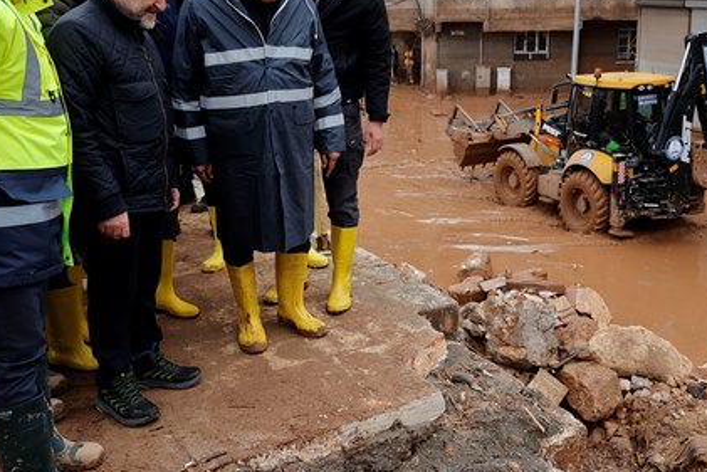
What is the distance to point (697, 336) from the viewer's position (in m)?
7.73

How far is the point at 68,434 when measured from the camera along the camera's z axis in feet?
10.4

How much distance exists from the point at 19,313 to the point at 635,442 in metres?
4.34

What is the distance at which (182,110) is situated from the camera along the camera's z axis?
11.6 ft

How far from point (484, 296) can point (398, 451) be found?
13.9ft

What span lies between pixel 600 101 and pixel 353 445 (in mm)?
8322

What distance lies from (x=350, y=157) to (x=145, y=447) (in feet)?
5.99

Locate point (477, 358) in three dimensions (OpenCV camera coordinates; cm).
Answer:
(69, 67, 419)

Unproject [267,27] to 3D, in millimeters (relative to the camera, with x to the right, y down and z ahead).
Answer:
(-379, -933, 3445)

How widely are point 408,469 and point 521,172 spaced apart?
30.6 feet

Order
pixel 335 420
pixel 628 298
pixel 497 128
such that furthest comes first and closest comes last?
pixel 497 128 → pixel 628 298 → pixel 335 420

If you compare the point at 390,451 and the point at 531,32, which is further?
the point at 531,32

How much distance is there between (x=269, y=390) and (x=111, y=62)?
1519mm

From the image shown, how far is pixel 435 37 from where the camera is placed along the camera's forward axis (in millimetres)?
25128

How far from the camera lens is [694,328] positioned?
312 inches

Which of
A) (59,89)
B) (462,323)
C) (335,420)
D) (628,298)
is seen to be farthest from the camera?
(628,298)

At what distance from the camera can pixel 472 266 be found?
27.9 feet

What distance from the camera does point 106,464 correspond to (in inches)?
116

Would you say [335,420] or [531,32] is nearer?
[335,420]

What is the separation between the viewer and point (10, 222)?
243cm

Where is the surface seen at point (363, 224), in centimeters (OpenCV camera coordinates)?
(17, -19, 1199)

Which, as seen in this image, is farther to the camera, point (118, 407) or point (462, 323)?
point (462, 323)

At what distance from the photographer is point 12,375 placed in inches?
99.1
